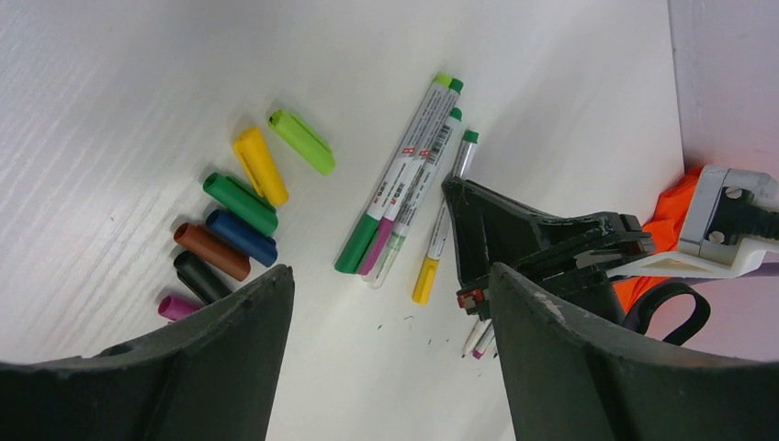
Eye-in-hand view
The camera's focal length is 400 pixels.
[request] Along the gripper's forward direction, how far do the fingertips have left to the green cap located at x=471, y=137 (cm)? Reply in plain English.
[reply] The green cap located at x=471, y=137 lies ahead of the gripper tips, along the gripper axis, by 14.7 cm.
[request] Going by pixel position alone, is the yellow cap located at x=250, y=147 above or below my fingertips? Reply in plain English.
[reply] In the photo, the yellow cap located at x=250, y=147 is above the fingertips.
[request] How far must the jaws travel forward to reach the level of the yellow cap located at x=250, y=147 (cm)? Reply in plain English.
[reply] Projected onto the approach axis, the distance from the fingertips to the yellow cap located at x=250, y=147 comes to 6.6 cm.
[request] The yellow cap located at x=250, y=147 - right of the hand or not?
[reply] No.
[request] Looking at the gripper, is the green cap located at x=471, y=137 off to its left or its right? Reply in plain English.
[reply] Horizontally, the green cap located at x=471, y=137 is offset from the gripper to the right.
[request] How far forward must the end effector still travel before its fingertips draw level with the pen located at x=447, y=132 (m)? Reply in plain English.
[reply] Looking down the gripper's axis, the fingertips are behind the pen located at x=447, y=132 by 0.130 m.
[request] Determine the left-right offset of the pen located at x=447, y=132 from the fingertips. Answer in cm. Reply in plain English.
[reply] To line the gripper up with the pen located at x=447, y=132, it needs to move 3.7 cm to the right.
